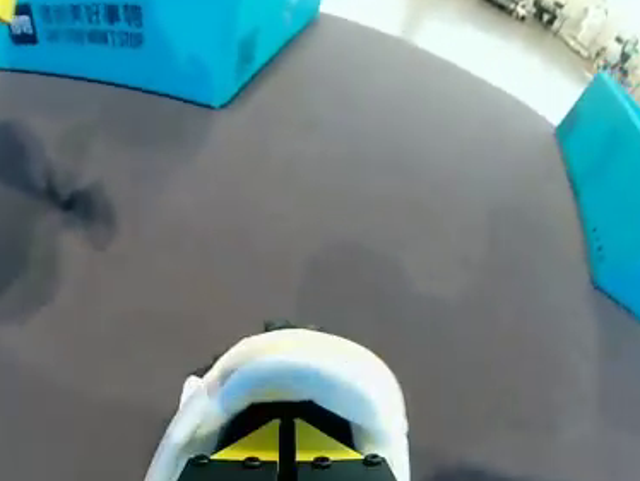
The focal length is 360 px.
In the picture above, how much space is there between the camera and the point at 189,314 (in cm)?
19.3

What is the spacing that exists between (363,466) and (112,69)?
0.367 metres

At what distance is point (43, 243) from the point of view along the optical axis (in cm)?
19.1

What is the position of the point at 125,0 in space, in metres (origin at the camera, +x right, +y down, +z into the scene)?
(-0.150, -0.206, 0.217)

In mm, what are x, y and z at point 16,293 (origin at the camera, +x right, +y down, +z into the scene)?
(-193, 27, 168)

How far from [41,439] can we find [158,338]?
94 millimetres

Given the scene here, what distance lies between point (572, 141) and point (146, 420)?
58.6 cm

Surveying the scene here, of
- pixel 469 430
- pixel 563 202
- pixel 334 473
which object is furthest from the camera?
pixel 563 202

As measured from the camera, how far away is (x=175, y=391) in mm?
168

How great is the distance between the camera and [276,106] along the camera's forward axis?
313mm

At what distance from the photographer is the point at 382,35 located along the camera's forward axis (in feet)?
1.581

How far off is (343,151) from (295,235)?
0.327ft

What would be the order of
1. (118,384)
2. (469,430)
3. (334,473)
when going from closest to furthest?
(334,473) → (118,384) → (469,430)

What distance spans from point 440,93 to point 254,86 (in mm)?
233

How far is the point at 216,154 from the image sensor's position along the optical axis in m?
0.264

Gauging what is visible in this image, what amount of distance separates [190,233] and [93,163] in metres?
0.109

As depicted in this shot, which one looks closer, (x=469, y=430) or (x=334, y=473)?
(x=334, y=473)

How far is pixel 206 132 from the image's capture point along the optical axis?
0.905 feet

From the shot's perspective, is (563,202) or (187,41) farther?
(563,202)

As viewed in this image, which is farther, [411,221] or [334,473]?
[411,221]

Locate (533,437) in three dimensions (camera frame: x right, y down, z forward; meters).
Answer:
(0.161, 0.135, 0.201)

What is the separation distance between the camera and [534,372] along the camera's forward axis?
0.230 metres

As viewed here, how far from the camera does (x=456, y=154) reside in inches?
13.47
